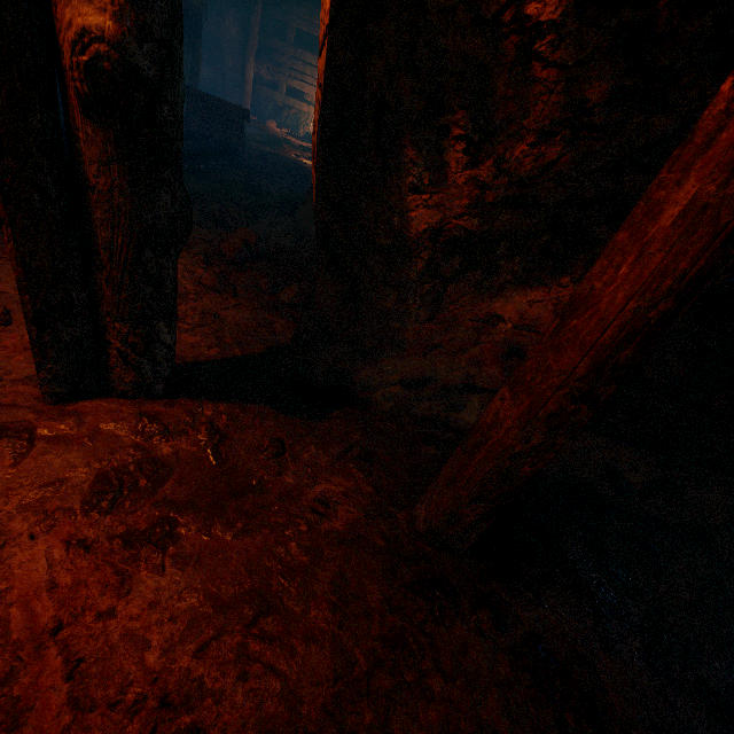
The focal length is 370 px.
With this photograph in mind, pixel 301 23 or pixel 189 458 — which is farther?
pixel 301 23

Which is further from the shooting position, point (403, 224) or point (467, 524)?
point (403, 224)

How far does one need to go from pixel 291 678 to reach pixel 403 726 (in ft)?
1.20

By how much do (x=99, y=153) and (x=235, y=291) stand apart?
1903 mm

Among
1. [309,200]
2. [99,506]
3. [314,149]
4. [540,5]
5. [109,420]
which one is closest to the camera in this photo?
[540,5]

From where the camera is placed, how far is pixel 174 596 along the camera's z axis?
1279 mm

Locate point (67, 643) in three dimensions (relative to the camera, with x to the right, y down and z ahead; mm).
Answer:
(-919, 849, 1125)

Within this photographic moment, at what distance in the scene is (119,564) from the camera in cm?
133

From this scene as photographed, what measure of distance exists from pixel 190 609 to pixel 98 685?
28 centimetres

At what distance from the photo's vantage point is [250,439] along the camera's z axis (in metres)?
1.95

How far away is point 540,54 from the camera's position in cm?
122

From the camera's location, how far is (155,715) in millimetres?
1033

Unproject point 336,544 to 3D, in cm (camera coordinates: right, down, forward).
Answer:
(-13, 78, 161)

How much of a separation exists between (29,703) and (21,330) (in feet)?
5.90

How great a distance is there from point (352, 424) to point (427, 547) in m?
0.87

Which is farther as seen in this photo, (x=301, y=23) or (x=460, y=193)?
(x=301, y=23)

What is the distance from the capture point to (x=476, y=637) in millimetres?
1366

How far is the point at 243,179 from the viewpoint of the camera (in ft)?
19.5

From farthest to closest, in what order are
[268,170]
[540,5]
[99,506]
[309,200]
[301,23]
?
[301,23] → [268,170] → [309,200] → [99,506] → [540,5]

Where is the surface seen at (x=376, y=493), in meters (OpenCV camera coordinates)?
(0.05, 0.68, 1.96)

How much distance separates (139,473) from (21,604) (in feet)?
1.68

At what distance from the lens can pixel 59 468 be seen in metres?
1.44

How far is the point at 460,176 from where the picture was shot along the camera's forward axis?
1.54 m
